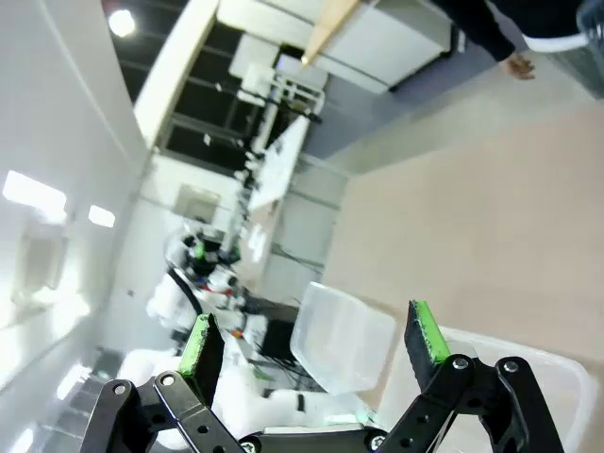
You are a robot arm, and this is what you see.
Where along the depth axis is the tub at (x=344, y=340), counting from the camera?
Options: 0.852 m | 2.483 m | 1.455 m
0.852 m
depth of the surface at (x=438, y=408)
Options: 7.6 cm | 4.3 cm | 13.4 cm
7.6 cm
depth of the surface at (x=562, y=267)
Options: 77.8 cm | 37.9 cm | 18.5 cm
37.9 cm
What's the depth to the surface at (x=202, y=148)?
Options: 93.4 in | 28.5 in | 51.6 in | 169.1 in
169.1 in
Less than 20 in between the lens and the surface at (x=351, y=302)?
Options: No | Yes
No
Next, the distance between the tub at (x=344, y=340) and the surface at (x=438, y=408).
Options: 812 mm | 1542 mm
812 mm
